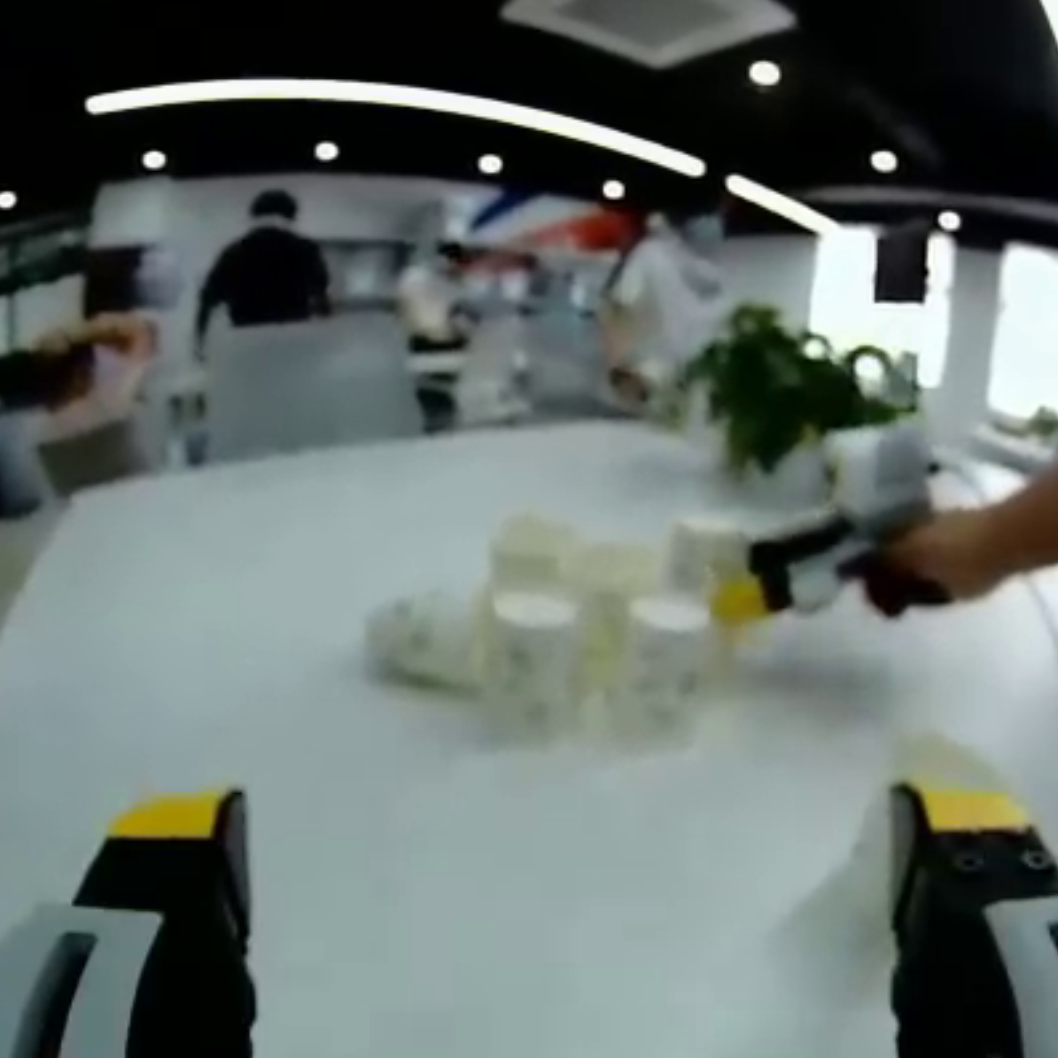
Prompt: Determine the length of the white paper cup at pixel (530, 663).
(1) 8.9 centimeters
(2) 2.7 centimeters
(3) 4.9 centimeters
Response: 1

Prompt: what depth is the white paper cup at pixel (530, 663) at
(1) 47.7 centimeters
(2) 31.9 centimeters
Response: 2

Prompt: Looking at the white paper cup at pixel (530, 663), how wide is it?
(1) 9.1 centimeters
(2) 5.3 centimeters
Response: 2

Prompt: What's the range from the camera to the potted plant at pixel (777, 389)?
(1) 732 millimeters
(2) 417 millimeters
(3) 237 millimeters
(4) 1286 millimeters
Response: 1

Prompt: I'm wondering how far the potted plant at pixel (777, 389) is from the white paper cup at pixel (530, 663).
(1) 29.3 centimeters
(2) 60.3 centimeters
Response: 2

